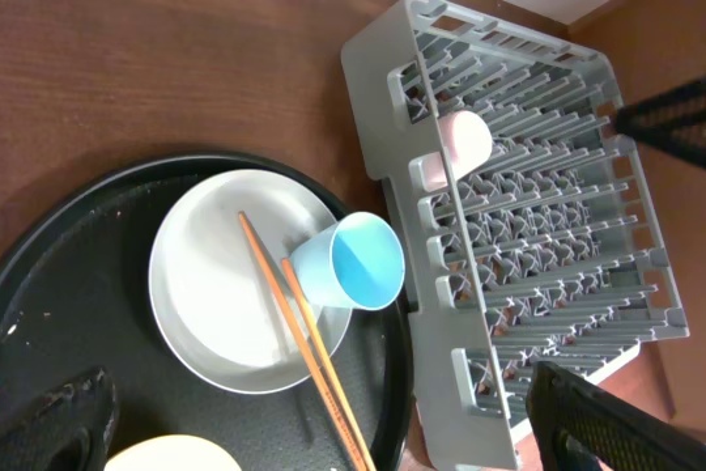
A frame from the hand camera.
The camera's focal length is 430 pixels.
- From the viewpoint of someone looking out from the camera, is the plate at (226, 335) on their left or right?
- Left.
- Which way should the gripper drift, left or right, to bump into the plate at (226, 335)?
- Left.
